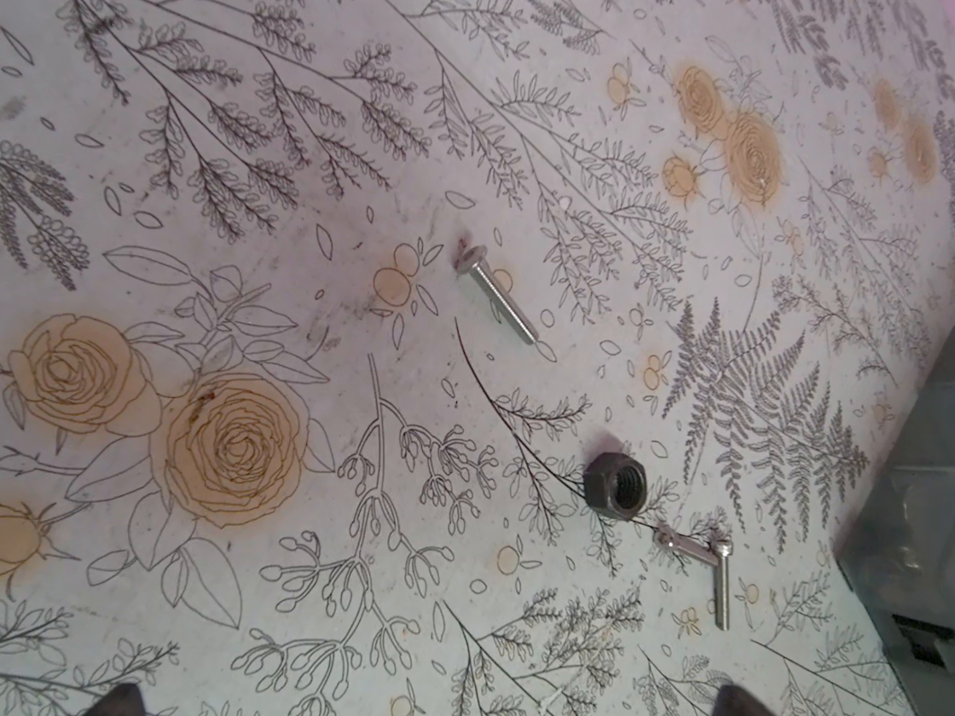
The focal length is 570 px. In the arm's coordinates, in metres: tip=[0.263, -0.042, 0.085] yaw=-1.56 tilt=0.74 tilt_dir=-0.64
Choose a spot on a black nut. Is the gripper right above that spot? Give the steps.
Black nut: at (616, 478)
Where the gripper would land: (304, 597)
Offset right in the picture ≈ 0.116 m
Offset up in the picture ≈ 0.027 m
Picture right, in the arm's axes = (cos(yaw), sin(yaw)) = (cos(-1.56), sin(-1.56)) = (0.011, -1.000)
Picture up, in the arm's axes = (-sin(yaw), cos(yaw)) = (1.000, 0.011)
Move = offset right × picture right + offset up × picture up = 0.116 × (0.011, -1.000) + 0.027 × (1.000, 0.011) = (0.028, -0.116) m
Target = tip + move = (0.263, -0.042) + (0.028, -0.116) = (0.291, -0.158) m
Length of the move = √(0.028² + (-0.116)²) = 0.119 m
Lined up (within 0.02 m)? 0.119 ≥ 0.02, so no
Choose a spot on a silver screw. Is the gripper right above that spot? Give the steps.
Silver screw: at (474, 258)
Where the gripper would land: (304, 597)
Offset right in the picture ≈ 0.051 m
Offset up in the picture ≈ 0.095 m
Picture right, in the arm's axes = (cos(yaw), sin(yaw)) = (cos(-1.56), sin(-1.56)) = (0.011, -1.000)
Picture up, in the arm's axes = (-sin(yaw), cos(yaw)) = (1.000, 0.011)
Move = offset right × picture right + offset up × picture up = 0.051 × (0.011, -1.000) + 0.095 × (1.000, 0.011) = (0.096, -0.050) m
Target = tip + move = (0.263, -0.042) + (0.096, -0.050) = (0.359, -0.092) m
Length of the move = √(0.096² + (-0.050)²) = 0.108 m
Lined up (within 0.02 m)? 0.108 ≥ 0.02, so no
